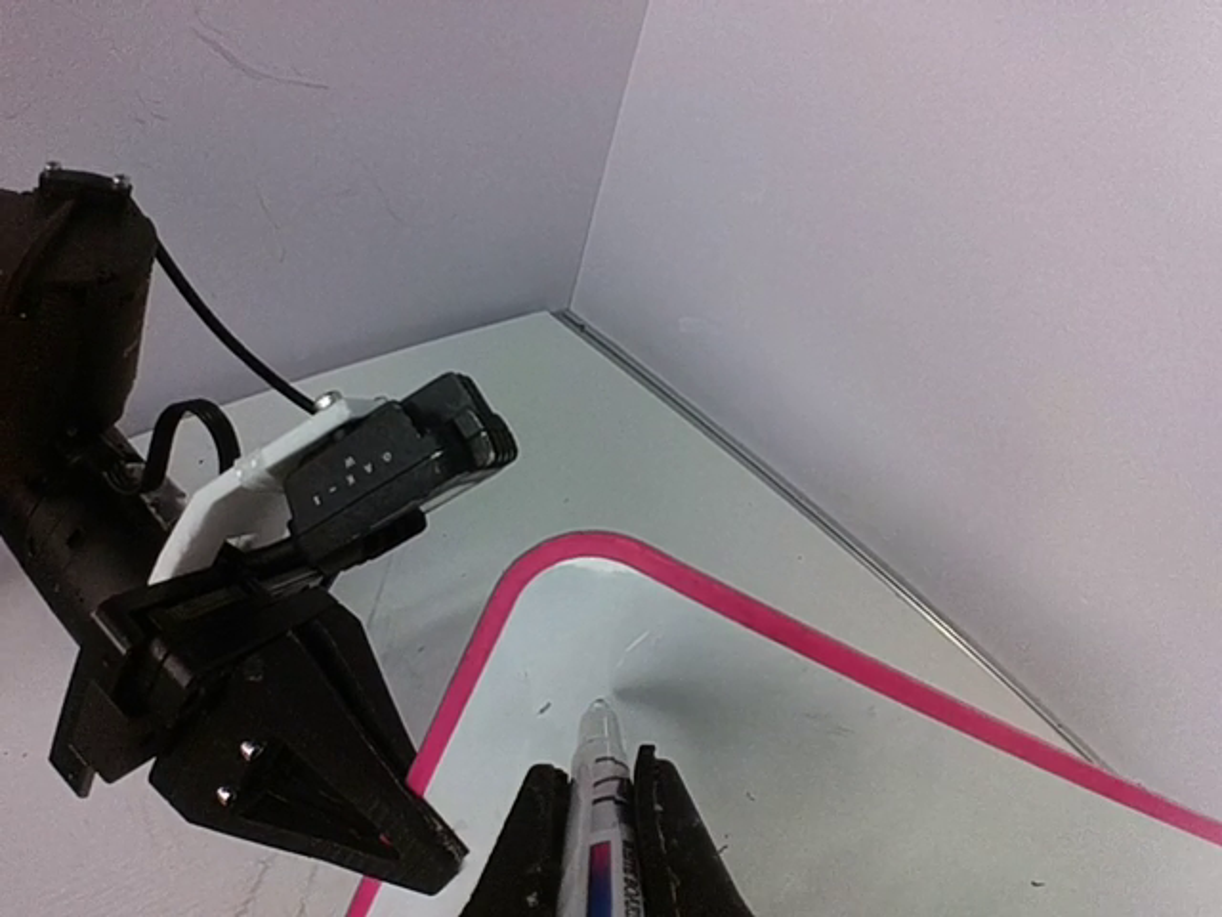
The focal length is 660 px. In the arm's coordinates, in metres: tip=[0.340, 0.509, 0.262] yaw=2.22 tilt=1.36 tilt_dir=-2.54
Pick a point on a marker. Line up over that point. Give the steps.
Marker: pixel (600, 879)
Spot straight below the gripper: (612, 789)
Error right in the picture ≈ -0.007 m
Error up in the picture ≈ -0.021 m
Picture right, in the arm's axes = (cos(yaw), sin(yaw)) = (cos(2.22), sin(2.22)) = (-0.605, 0.797)
Picture up, in the arm's axes = (-sin(yaw), cos(yaw)) = (-0.797, -0.605)
Move = error right × picture right + error up × picture up = -0.007 × (-0.605, 0.797) + (-0.021) × (-0.797, -0.605) = (0.021, 0.007) m
Goal = tip + move = (0.340, 0.509) + (0.021, 0.007) = (0.361, 0.516) m
Length of the move = √(0.021² + 0.007²) = 0.022 m
Lined up before the move (within 0.02 m)? 0.022 ≥ 0.02, so no
